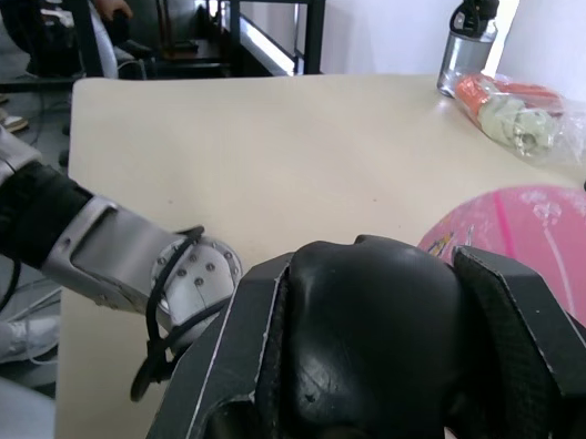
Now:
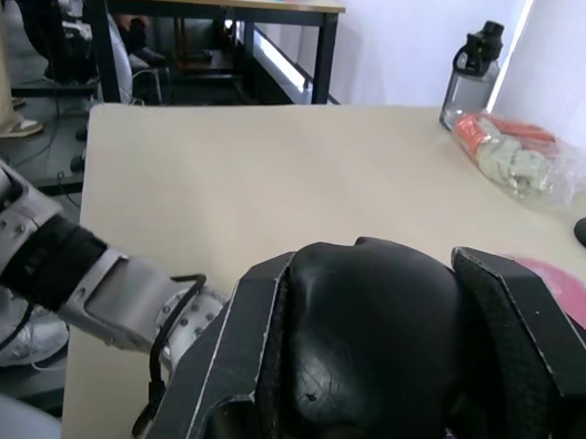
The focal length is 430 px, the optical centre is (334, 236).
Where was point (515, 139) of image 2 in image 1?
[518, 97]
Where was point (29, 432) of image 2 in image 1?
[24, 414]
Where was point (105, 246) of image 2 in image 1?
[91, 195]
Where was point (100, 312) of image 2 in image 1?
[88, 264]
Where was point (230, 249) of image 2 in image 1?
[228, 214]
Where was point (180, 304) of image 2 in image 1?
[176, 254]
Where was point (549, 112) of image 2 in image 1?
[550, 73]
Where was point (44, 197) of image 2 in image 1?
[21, 142]
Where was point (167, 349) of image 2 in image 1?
[164, 303]
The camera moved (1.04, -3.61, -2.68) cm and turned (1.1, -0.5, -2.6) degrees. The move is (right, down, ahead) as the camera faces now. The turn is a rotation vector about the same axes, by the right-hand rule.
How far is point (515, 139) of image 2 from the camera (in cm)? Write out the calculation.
In image 1: (518, 97)
Lens distortion: small
Corrected for the turn = (518, 97) rotated by (-1.1, 0.5, 2.6) degrees = (527, 114)
Parallax in y = 114 - 139 = -25 px
Pixels from centre = 114 - 236 = -122 px
Depth = (focal length * move down - pixels from centre * move ahead) / parallax = (430 * (-3.61) - (-122) * (-2.68)) / (-25) = (-1552.3 - 326.96) / (-25) = -1879.26 / (-25) = 75.2 cm
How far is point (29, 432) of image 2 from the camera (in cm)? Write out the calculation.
In image 1: (24, 414)
Lens distortion: too large to triangulate
Depth by eye ≈ 43.0 cm
